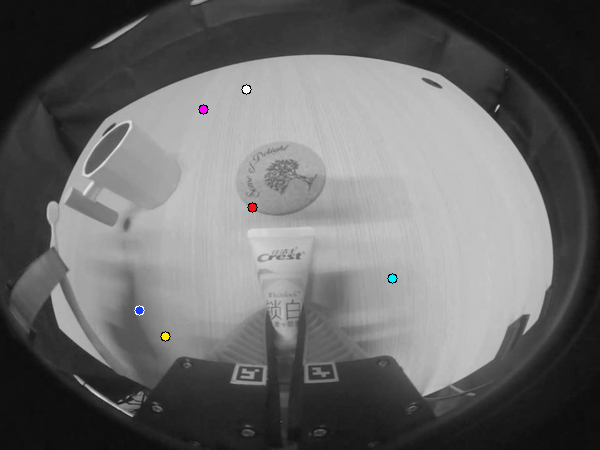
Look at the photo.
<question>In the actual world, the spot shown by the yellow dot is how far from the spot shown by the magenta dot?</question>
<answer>~13.7 inches</answer>
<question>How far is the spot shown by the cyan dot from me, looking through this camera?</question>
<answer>~6.1 inches</answer>
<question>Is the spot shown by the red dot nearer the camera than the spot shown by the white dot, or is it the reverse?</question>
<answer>the spot shown by the red dot</answer>
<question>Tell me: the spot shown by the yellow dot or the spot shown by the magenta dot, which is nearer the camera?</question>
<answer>the spot shown by the yellow dot</answer>
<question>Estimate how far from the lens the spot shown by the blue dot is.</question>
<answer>~5.7 inches</answer>
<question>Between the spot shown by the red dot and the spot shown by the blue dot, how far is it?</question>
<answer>~6.6 inches</answer>
